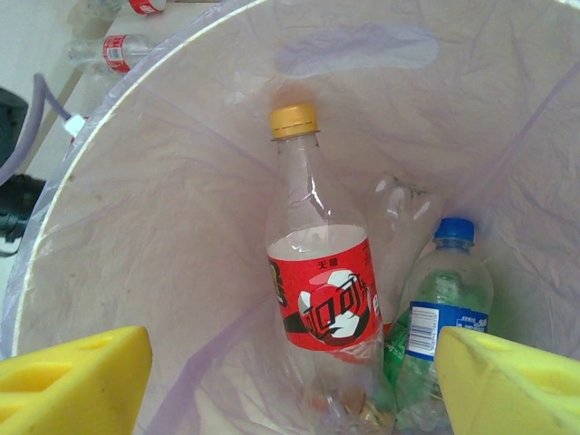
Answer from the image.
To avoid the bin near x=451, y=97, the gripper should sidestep left.
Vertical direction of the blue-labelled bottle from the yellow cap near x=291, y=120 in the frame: down
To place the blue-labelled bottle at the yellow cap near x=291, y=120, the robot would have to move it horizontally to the left in the image.
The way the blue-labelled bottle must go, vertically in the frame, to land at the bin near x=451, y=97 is up.
